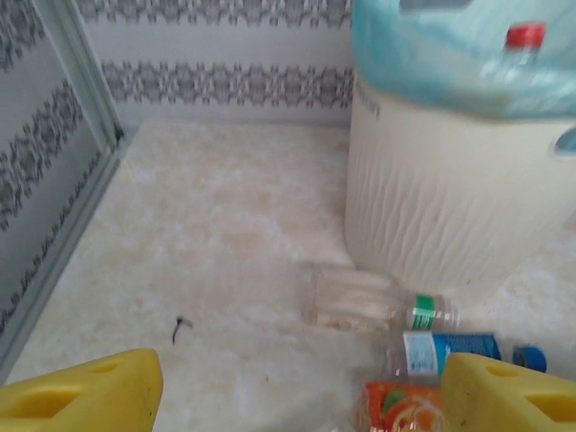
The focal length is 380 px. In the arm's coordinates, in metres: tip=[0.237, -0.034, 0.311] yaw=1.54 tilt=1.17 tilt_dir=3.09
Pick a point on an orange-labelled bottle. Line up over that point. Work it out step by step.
Orange-labelled bottle: pixel (405, 421)
Where the gripper would land: below the picture
Offset right in the picture ~ 0.099 m
Offset up in the picture ~ 0.050 m
Picture right, in the arm's axes = (cos(yaw), sin(yaw)) = (cos(1.54), sin(1.54)) = (0.031, 1.000)
Picture up, in the arm's axes = (-sin(yaw), cos(yaw)) = (-1.000, 0.031)
Move = offset right * picture right + offset up * picture up = 0.099 * (0.031, 1.000) + 0.050 * (-1.000, 0.031) = (-0.047, 0.101) m
Target = tip + move = (0.237, -0.034) + (-0.047, 0.101) = (0.190, 0.067) m
Distance to move = sqrt((-0.047)**2 + 0.101**2) = 0.111 m
Lined up before moving (within 0.02 m)? 0.111 >= 0.02, so no
